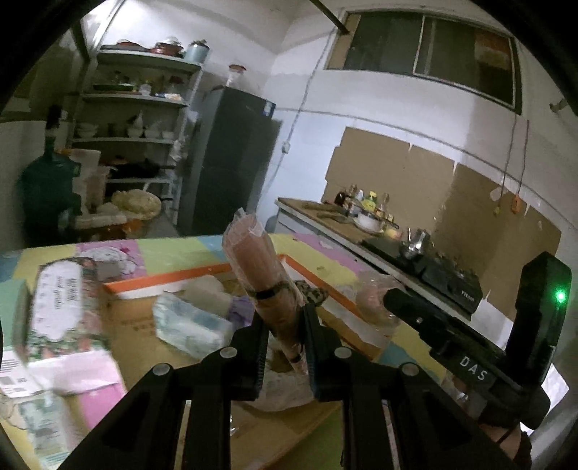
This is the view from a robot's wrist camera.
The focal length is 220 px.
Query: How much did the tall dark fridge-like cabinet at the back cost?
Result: Can't tell from the photo.
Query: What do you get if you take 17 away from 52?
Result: 35
Query: How distant is the spot @ (192, 322) from the spot @ (372, 300)?
Result: Approximately 6.1 inches.
Query: If you measured from the camera, would the spot @ (372, 300) or the surface at (366, 184) be closer?
Result: The spot @ (372, 300).
Query: What's the depth of the surface at (248, 427) in this frame?
Result: Approximately 5.5 inches.
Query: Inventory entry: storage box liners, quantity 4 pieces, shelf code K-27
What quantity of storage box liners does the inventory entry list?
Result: The entry lists 4 pieces of storage box liners.
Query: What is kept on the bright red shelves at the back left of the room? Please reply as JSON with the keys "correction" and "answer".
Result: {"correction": "The shelves are not bright red; they look grey.", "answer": "Bowls, pots and other kitchenware"}
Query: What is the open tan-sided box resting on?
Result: The table with the patchwork cover.
Query: Is the spot @ (192, 322) at less than 20 inches from the camera? (yes/no)
Result: Yes.
